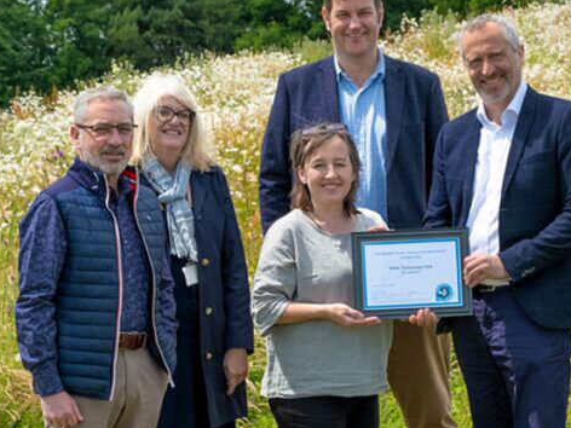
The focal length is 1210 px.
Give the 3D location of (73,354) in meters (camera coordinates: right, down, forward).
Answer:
(-0.78, 0.51, 4.38)

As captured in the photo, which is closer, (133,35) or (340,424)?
(340,424)

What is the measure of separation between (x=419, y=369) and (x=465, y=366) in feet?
1.78

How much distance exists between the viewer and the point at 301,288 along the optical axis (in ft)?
15.1

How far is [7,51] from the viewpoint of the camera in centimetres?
5307

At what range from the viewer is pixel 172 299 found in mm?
4723

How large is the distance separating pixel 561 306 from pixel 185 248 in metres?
1.52

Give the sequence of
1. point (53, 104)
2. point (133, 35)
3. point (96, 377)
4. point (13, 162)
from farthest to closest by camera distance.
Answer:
1. point (133, 35)
2. point (53, 104)
3. point (13, 162)
4. point (96, 377)

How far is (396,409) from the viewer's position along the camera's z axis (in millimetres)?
8099

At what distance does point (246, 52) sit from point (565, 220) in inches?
675

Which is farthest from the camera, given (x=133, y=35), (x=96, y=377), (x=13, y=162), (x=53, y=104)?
(x=133, y=35)

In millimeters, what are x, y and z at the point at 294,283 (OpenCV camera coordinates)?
(34, 267, 4621)

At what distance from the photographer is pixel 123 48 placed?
178 ft

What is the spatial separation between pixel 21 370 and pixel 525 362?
4.36 meters

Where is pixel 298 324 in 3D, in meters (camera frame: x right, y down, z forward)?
(0.05, 0.42, 4.60)

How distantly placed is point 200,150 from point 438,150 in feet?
3.27

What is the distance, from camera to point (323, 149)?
461 cm

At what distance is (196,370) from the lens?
198 inches

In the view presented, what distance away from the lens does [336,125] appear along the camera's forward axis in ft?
15.5

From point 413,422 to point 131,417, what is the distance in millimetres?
1477

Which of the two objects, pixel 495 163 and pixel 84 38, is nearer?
pixel 495 163

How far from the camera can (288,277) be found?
182 inches
